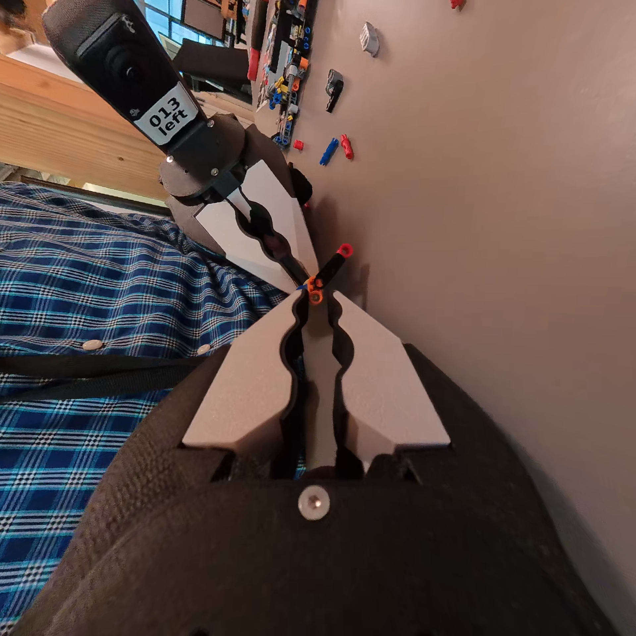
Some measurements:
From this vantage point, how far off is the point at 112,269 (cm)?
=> approx. 22.5cm
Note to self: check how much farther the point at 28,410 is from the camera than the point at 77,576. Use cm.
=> approx. 10.6cm
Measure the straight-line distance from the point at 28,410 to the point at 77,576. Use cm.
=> approx. 16.3cm
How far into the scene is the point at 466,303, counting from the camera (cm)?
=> approx. 9.7cm
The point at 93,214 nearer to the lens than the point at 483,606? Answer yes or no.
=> no
